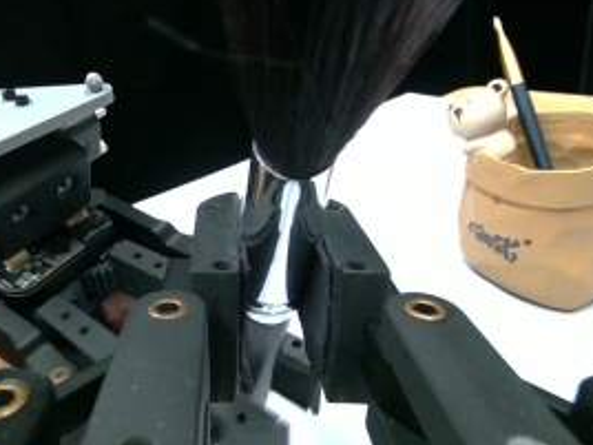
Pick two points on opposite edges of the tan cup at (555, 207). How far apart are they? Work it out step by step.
True span ~ 10.0 cm
Opposite edges: (546, 305), (565, 113)
Span in pixels = sqrt((565 - 546)**2 + (305 - 113)**2) = 193 px
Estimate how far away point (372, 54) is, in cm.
6.0
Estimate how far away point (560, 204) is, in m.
0.207
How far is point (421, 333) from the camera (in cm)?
6.6
